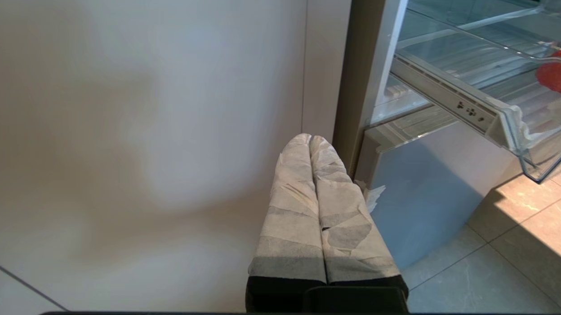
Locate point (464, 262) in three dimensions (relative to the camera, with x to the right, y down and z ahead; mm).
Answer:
(719, 413, 1158)

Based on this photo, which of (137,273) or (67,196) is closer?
(67,196)

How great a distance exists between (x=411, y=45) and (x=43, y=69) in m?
0.51

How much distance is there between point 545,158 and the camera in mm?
373

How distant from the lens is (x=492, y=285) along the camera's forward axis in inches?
43.09

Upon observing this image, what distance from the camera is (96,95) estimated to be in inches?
11.96

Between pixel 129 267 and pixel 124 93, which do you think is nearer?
pixel 124 93

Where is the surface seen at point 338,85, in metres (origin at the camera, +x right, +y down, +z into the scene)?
(0.086, -0.111, 0.454)

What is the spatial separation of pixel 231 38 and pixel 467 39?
0.52 m

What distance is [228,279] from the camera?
0.71 metres

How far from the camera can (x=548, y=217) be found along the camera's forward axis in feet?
4.27

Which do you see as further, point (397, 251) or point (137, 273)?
point (397, 251)

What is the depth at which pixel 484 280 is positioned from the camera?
110.8cm

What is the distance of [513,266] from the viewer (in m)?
1.14

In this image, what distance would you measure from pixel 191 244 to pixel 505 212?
1401mm

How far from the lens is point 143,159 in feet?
1.24

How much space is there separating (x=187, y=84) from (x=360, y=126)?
1.010ft

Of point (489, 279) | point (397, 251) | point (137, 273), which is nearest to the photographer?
point (137, 273)

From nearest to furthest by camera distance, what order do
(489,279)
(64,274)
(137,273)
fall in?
(64,274) < (137,273) < (489,279)

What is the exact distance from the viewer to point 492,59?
1.987ft

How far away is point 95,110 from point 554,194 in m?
1.84

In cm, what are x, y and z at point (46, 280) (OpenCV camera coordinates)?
(-35.2, 18.5, 44.1)

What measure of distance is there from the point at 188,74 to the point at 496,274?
1.33 m
